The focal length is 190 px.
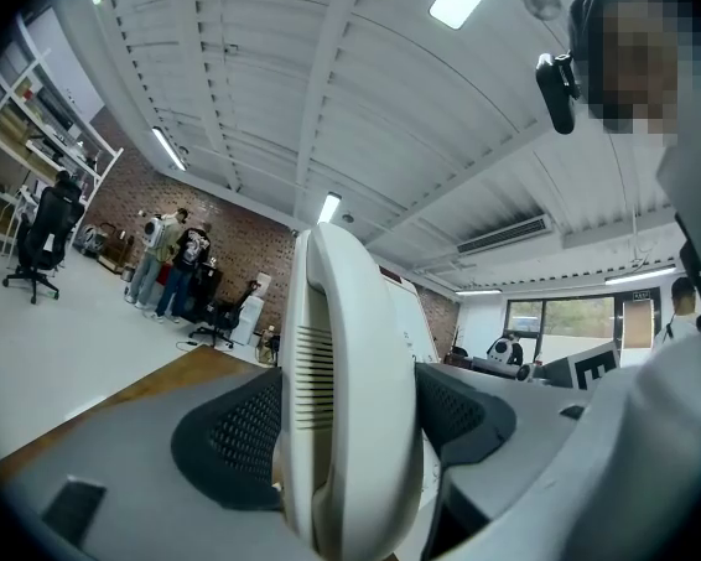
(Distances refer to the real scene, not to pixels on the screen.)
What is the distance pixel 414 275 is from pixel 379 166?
3095 millimetres

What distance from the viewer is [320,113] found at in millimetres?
1507

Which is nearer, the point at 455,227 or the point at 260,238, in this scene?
the point at 455,227

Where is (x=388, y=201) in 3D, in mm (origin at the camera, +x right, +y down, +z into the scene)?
(572, -1200, 2641)

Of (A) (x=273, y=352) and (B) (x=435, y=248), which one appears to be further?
(B) (x=435, y=248)

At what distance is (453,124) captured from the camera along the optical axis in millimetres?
1204

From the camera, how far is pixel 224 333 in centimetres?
285.4

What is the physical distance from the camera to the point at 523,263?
2755 millimetres

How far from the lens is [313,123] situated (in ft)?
5.22

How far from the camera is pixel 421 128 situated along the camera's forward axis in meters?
1.37

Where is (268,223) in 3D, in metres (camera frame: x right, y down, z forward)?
(-1.756, -1.195, 3.669)

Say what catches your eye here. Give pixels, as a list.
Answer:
- cream handset (354, 362)

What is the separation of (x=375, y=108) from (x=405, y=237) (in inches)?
92.55

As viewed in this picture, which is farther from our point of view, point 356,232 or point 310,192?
point 356,232

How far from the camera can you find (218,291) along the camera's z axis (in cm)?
323.2

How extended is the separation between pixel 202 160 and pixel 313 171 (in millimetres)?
2634

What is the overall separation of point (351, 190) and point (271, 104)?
1.58 m

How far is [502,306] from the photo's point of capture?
388.2 centimetres
